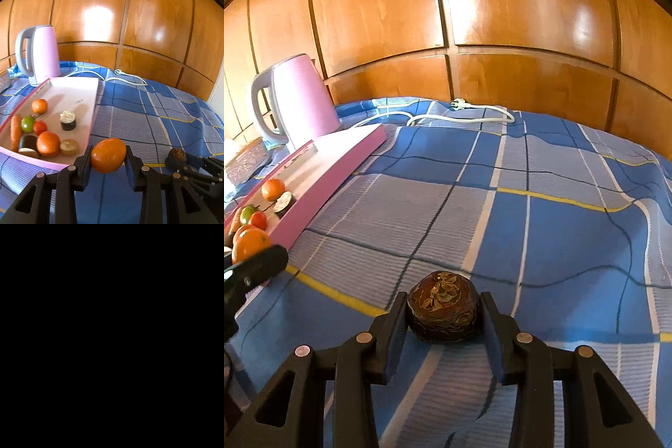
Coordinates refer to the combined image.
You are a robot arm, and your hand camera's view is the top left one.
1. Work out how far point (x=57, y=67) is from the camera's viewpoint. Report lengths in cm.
35.7 centimeters
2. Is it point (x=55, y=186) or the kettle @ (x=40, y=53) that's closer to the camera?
point (x=55, y=186)
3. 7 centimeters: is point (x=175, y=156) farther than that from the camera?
yep
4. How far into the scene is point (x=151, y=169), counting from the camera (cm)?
7.2 centimeters
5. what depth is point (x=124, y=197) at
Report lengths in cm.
10.5 centimeters
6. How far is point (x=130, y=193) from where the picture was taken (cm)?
11.1 centimeters
